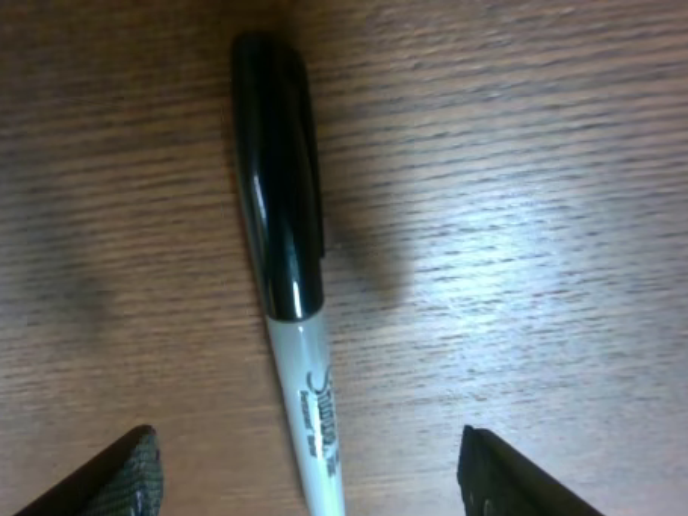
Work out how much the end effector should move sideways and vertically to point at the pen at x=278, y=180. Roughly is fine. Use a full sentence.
Before approaching the pen at x=278, y=180, the arm must first move 0.01 m left and 0.05 m up.

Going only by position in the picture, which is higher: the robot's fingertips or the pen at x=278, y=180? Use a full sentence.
In the picture, the pen at x=278, y=180 appears higher than the robot's fingertips.

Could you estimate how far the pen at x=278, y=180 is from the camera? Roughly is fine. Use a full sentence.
From the viewpoint of this photo, the pen at x=278, y=180 is 0.08 m away.

